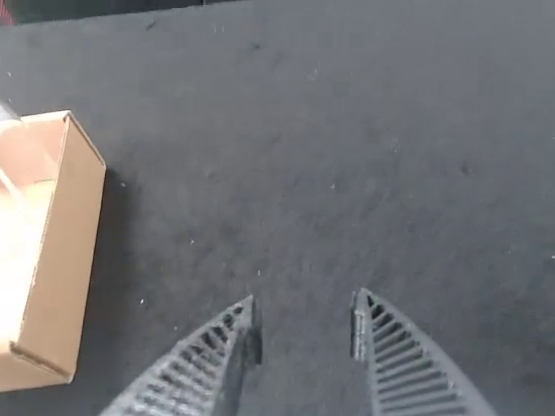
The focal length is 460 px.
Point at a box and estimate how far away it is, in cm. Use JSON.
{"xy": [64, 222], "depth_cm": 24.7}
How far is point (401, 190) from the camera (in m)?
0.27
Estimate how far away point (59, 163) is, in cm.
24.9
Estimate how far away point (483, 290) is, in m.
0.23
